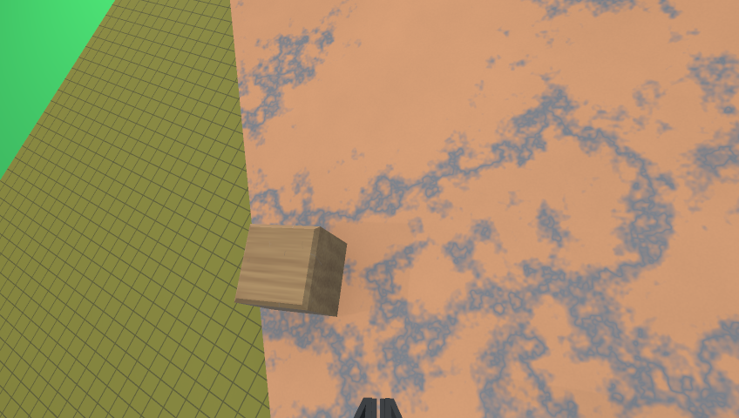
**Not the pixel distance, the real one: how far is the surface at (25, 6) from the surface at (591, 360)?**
roughly 2268 mm

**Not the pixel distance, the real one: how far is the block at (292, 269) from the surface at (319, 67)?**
roughly 111 mm

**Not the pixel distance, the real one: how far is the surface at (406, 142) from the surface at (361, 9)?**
roughly 81 mm

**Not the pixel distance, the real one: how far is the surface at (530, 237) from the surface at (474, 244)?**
roughly 20 mm

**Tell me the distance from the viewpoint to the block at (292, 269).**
roughly 155 mm

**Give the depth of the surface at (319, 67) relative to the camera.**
roughly 218 mm

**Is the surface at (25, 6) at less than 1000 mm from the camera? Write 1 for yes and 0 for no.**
0

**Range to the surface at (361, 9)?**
roughly 221 mm

